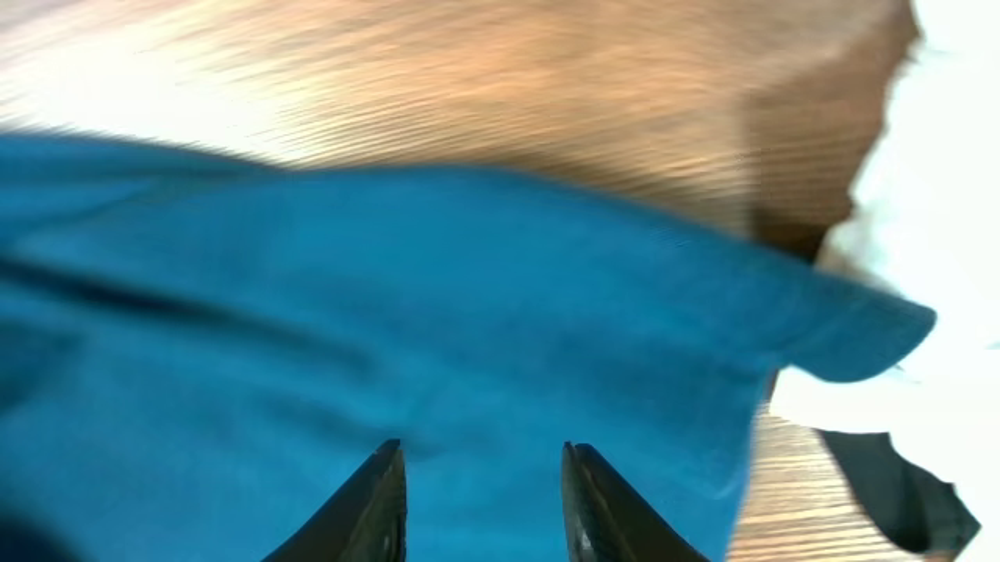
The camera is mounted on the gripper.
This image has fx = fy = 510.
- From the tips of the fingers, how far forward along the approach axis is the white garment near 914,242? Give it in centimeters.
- approx. 8.8 centimeters
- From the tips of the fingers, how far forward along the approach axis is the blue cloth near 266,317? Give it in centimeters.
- approx. 11.3 centimeters
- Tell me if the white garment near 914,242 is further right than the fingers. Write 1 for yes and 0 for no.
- 1
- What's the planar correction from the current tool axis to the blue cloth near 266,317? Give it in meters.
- 0.096 meters left; 0.031 meters down
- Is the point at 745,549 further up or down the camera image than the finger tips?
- down
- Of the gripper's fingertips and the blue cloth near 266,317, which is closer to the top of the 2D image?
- the blue cloth near 266,317
